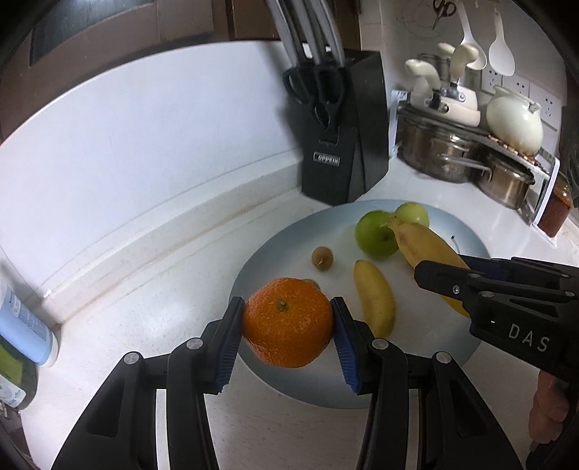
- Does the gap between the lens and the surface at [428, 234] exceed 30 cm? Answer yes or no.
= no
- Does the gap between the lens and the surface at [308, 378] exceed 30 cm? Answer yes or no.
= no
- Does the gap between the lens and the surface at [415, 204] exceed 46 cm? Answer yes or no.
= no
- Does the gap between the lens and the surface at [353, 78] exceed 34 cm? Answer yes or no.
= no
